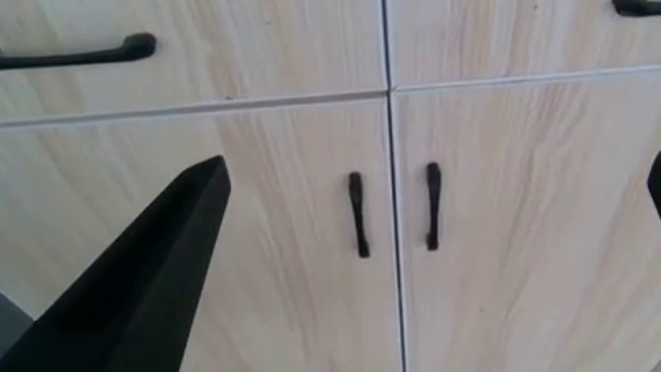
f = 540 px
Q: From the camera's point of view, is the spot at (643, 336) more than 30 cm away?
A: yes
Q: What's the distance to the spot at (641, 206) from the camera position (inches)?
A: approx. 20.0 in
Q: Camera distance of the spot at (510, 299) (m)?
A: approx. 0.650 m
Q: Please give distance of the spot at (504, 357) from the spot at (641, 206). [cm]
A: approx. 39.3 cm
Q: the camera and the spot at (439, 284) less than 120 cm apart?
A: yes
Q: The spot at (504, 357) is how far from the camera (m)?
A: approx. 0.810 m
